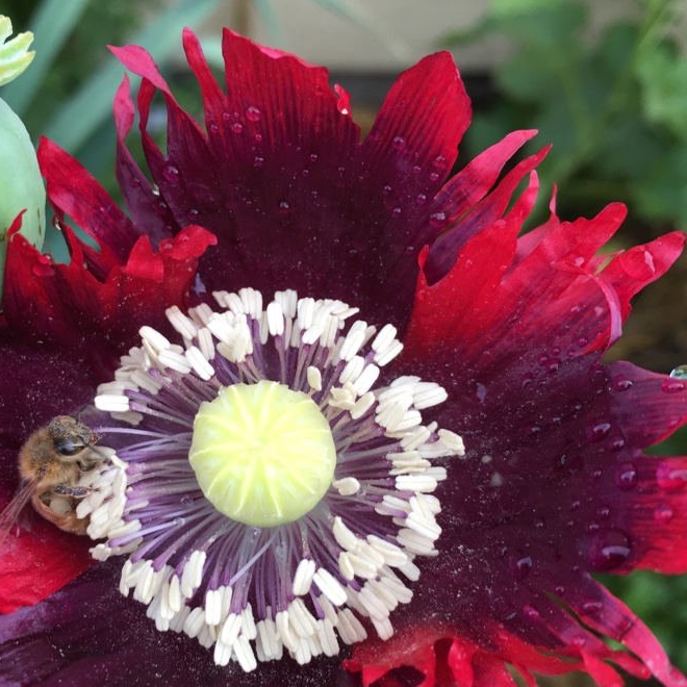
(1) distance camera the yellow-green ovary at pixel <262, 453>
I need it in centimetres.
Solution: Approximately 15.2 centimetres
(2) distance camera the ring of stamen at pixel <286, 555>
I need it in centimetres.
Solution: Approximately 16.1 centimetres
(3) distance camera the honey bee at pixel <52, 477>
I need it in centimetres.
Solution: Approximately 14.7 centimetres
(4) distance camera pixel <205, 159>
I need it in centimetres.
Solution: Approximately 15.5 centimetres
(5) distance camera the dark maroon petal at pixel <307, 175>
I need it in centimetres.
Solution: Approximately 15.6 centimetres
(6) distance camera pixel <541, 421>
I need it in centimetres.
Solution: Approximately 15.4 centimetres
